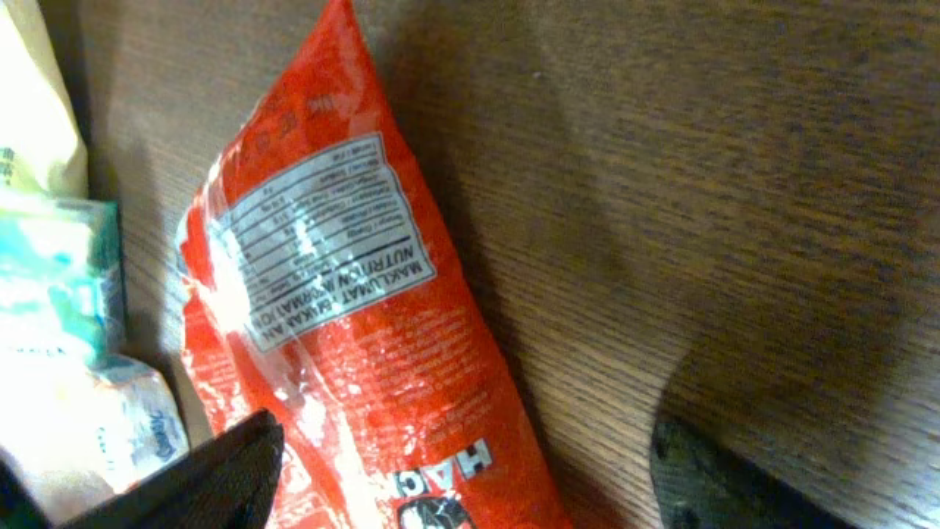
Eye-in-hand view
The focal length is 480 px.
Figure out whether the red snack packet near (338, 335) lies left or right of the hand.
left

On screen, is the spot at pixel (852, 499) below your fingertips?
yes

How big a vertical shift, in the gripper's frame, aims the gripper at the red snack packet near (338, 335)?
21 mm up

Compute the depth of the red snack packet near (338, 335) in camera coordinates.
89 mm

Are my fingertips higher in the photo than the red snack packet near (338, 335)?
no

